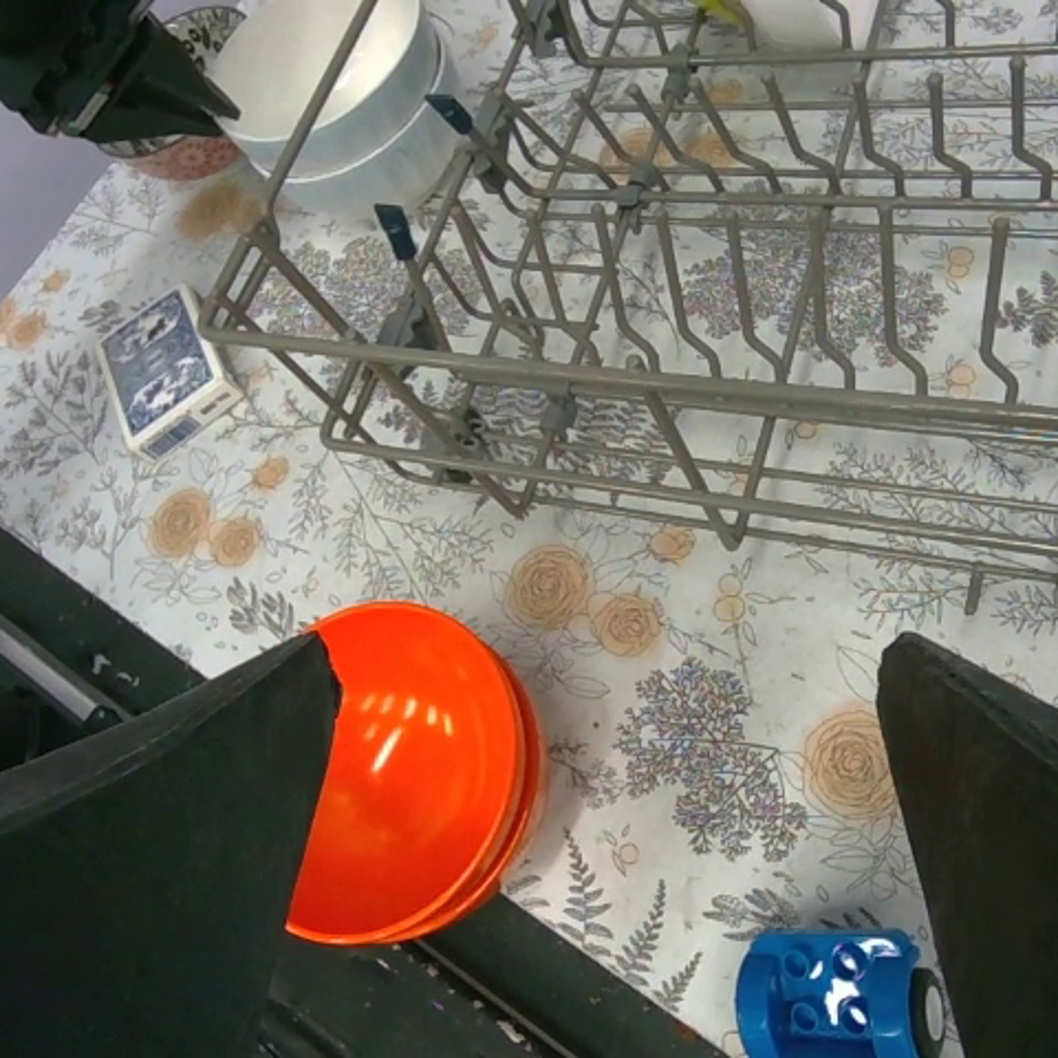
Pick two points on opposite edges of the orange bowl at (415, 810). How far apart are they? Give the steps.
Real span ≈ 10.4 cm
Opposite edges: (397, 931), (425, 610)
Span in pixels = sqrt((425 - 397)^2 + (931 - 610)^2) = 322 px
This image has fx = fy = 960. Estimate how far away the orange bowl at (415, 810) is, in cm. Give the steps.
Distance = focal length * real span / span in pixels = 960 * 10.4 / 322 = 31.0 cm
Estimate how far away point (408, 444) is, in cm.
46.7
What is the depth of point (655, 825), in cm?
35.8
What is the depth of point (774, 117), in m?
0.475
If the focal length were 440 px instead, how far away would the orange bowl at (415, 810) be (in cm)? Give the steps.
Distance = focal length * real span / span in pixels = 440 * 10.4 / 322 = 14.2 cm
